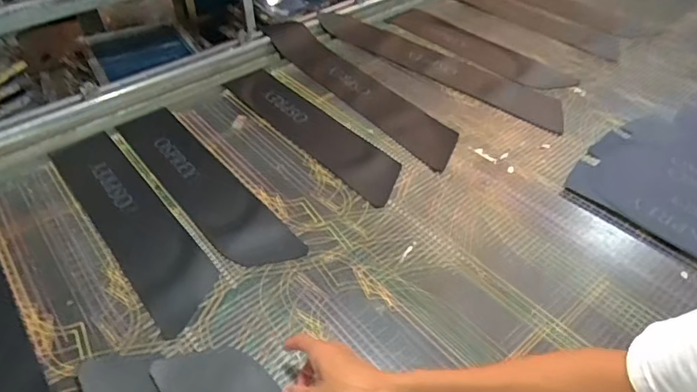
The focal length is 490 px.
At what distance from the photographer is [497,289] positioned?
2.366 ft

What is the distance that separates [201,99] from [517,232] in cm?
73.3

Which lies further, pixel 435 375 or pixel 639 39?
pixel 639 39

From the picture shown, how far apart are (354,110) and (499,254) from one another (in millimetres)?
448

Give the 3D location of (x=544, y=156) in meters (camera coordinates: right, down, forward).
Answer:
(0.386, -0.077, 0.955)

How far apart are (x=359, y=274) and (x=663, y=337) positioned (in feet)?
1.468

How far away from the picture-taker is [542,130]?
1006 millimetres

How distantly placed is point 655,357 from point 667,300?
1.497 ft

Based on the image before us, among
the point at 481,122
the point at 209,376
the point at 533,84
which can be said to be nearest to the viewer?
the point at 209,376

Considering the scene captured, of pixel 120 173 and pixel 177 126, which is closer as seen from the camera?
pixel 120 173

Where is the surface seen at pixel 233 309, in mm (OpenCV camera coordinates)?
(-165, 163, 698)

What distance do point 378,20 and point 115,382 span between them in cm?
114.9

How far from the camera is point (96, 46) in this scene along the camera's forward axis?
2143 mm

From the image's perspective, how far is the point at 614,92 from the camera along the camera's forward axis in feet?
3.802

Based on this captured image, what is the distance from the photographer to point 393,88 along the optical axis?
109.6 cm

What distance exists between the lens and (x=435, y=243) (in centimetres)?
78.6

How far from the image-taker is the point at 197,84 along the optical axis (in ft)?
3.753

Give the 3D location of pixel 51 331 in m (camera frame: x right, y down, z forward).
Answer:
(-0.415, 0.190, 0.680)

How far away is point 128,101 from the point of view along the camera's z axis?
108.4 cm

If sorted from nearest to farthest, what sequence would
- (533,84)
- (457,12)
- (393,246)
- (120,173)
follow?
(393,246) → (120,173) → (533,84) → (457,12)

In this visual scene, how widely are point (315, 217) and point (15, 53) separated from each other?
1.611m

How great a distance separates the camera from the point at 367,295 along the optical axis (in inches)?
27.99

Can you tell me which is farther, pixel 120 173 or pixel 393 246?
pixel 120 173
